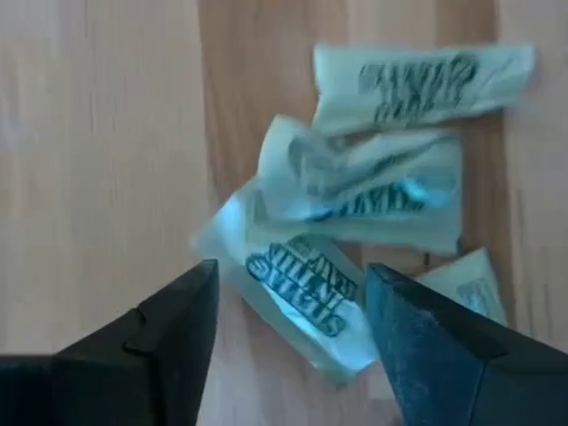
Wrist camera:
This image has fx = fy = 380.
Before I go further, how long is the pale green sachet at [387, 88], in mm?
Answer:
Roughly 59 mm at its longest.
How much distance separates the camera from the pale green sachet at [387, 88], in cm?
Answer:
The depth is 10.6 cm.
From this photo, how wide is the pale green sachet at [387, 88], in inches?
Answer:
Looks like 0.8 in.
